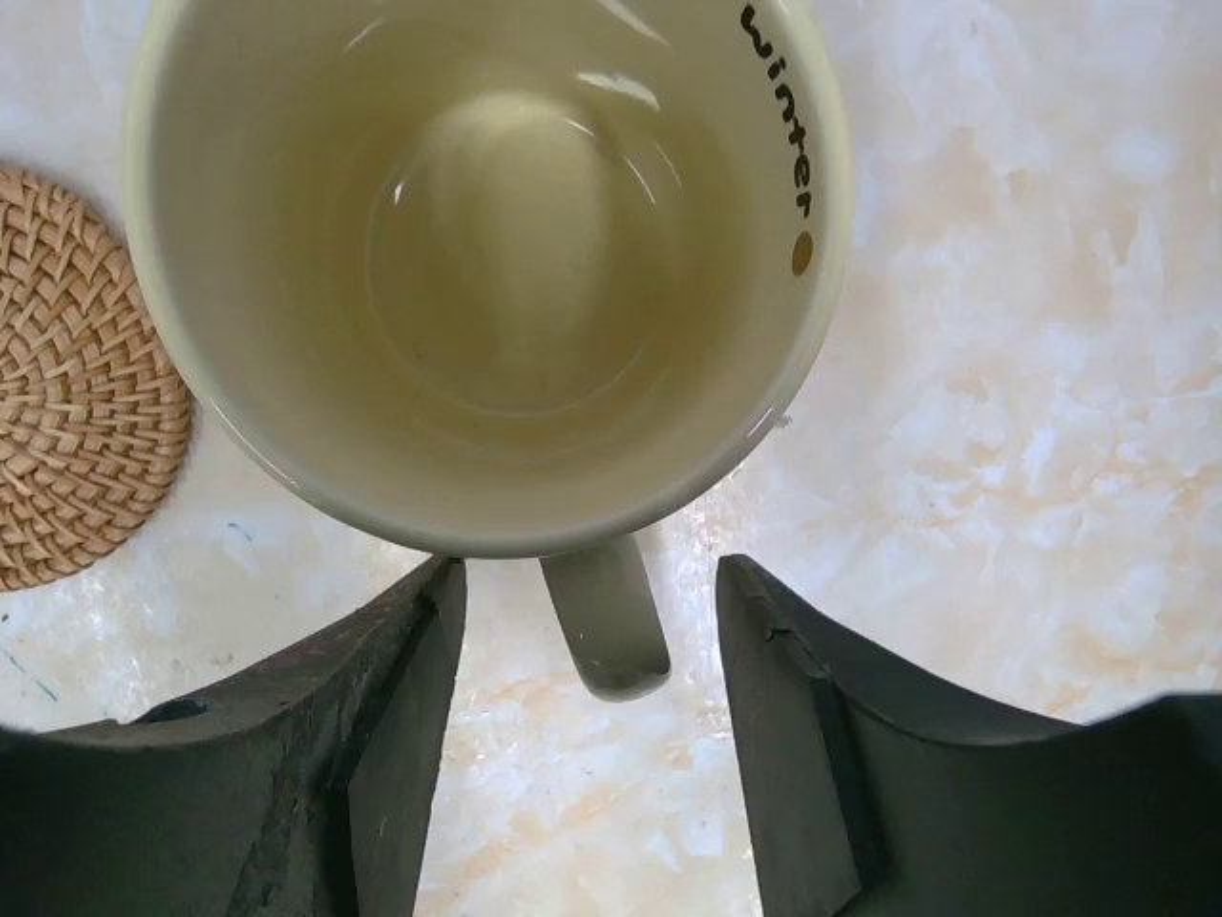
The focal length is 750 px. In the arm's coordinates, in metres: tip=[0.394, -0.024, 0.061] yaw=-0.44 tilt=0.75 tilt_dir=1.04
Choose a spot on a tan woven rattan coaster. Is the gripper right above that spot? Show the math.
Tan woven rattan coaster: at (96, 402)
Where the gripper would land: (581, 522)
Error right in the picture ≈ -0.113 m
Error up in the picture ≈ 0.031 m
Picture right, in the arm's axes = (cos(yaw), sin(yaw)) = (cos(-0.44), sin(-0.44)) = (0.905, -0.426)
Picture up, in the arm's axes = (-sin(yaw), cos(yaw)) = (0.426, 0.905)
Move = error right * picture right + error up * picture up = -0.113 * (0.905, -0.426) + 0.031 * (0.426, 0.905) = (-0.089, 0.076) m
Target = tip + move = (0.394, -0.024) + (-0.089, 0.076) = (0.305, 0.052) m
Distance to move = sqrt((-0.089)^2 + 0.076^2) = 0.117 m
Lined up (within 0.02 m)? 0.117 >= 0.02, so no
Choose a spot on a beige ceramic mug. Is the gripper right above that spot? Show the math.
Beige ceramic mug: at (489, 262)
Where the gripper would land: (581, 522)
Error right in the picture ≈ -0.020 m
Error up in the picture ≈ 0.062 m
Picture right, in the arm's axes = (cos(yaw), sin(yaw)) = (cos(-0.44), sin(-0.44)) = (0.905, -0.426)
Picture up, in the arm's axes = (-sin(yaw), cos(yaw)) = (0.426, 0.905)
Move = error right * picture right + error up * picture up = -0.020 * (0.905, -0.426) + 0.062 * (0.426, 0.905) = (0.008, 0.065) m
Target = tip + move = (0.394, -0.024) + (0.008, 0.065) = (0.402, 0.041) m
Distance to move = sqrt(0.008^2 + 0.065^2) = 0.065 m
Lined up (within 0.02 m)? 0.065 >= 0.02, so no
